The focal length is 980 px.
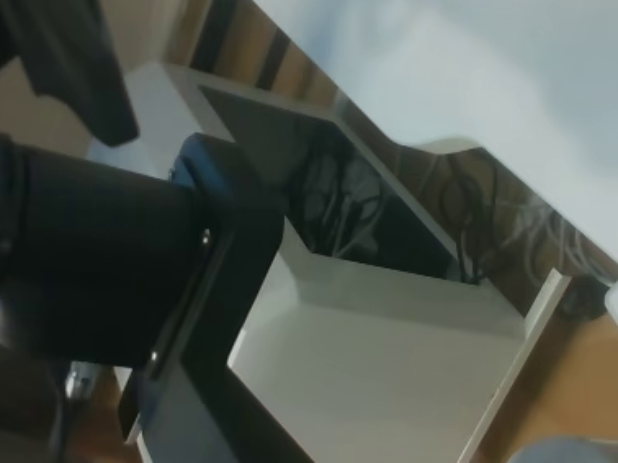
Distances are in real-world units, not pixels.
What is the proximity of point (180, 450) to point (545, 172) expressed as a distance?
23.2 centimetres

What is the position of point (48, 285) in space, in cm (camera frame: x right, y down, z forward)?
(-12.2, 2.5, 46.7)

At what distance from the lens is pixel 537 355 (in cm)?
135.7

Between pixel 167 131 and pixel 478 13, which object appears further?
pixel 167 131

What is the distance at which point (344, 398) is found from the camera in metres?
1.205

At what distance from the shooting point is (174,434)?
1.563 feet

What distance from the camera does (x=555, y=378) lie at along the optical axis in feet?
4.338

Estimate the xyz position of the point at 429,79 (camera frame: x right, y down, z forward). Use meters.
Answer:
(0.048, -0.061, 0.397)

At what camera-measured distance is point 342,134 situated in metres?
1.837

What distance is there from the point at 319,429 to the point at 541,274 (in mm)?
392

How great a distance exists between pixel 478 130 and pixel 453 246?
1.142m

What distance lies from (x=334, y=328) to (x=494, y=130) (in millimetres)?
795

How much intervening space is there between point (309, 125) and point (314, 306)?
0.906m

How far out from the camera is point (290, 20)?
51.2 cm

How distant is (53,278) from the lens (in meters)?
0.466

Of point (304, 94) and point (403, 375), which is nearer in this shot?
point (403, 375)

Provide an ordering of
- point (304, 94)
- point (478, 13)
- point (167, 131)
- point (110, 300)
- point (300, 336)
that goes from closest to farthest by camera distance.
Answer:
1. point (478, 13)
2. point (110, 300)
3. point (300, 336)
4. point (167, 131)
5. point (304, 94)

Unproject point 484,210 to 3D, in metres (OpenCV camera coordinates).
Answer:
(0.269, -0.033, 1.497)

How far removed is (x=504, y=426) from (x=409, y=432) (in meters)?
0.168

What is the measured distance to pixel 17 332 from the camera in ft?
1.590

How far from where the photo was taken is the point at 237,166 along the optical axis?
1.702 feet

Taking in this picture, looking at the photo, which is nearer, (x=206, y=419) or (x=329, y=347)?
(x=206, y=419)

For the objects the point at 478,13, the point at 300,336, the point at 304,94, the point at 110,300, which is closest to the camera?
the point at 478,13
